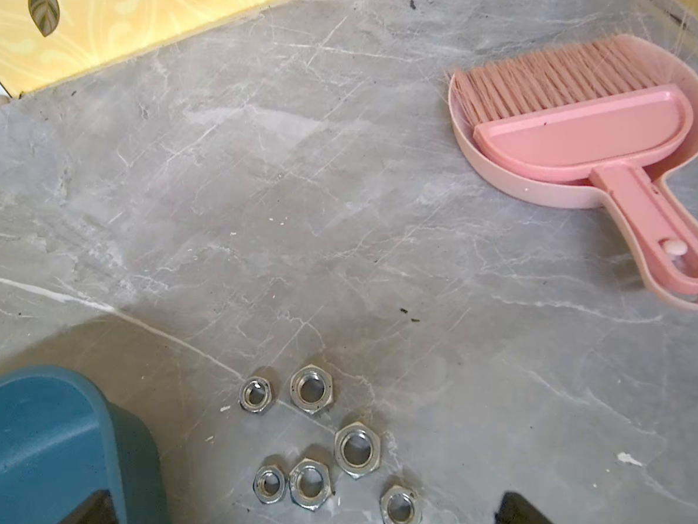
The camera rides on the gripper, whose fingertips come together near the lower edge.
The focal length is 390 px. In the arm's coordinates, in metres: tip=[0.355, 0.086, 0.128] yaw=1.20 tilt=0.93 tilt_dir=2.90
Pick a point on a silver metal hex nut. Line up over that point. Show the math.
Silver metal hex nut: at (311, 384)
Where the gripper would land: (341, 504)
Gap right in the image ~ -0.015 m
Gap up in the image ~ 0.058 m
Image right, in the arm's axes = (cos(yaw), sin(yaw)) = (cos(1.20), sin(1.20)) = (0.362, 0.932)
Image up, in the arm's axes = (-sin(yaw), cos(yaw)) = (-0.932, 0.362)
Move = gap right * image right + gap up * image up = -0.015 * (0.362, 0.932) + 0.058 * (-0.932, 0.362) = (-0.059, 0.007) m
Goal = tip + move = (0.355, 0.086) + (-0.059, 0.007) = (0.296, 0.093) m
Distance to move = sqrt((-0.059)**2 + 0.007**2) = 0.059 m
Lined up before the move (within 0.02 m)? 0.059 >= 0.02, so no
